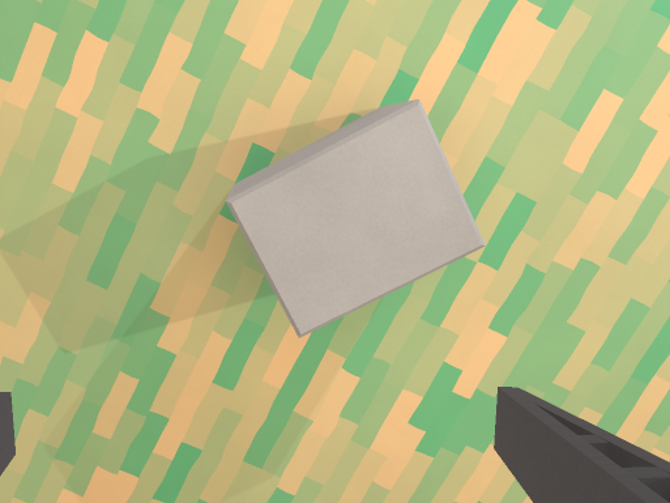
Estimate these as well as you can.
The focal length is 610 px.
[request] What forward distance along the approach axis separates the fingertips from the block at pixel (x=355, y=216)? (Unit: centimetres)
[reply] 7.5
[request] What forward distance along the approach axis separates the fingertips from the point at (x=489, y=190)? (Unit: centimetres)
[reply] 13.8
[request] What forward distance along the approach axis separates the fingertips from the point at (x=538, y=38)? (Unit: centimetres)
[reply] 13.6
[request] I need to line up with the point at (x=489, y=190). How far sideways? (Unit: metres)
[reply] right 0.097
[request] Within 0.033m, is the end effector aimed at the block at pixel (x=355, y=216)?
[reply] no
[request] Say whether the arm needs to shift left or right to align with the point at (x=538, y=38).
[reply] right
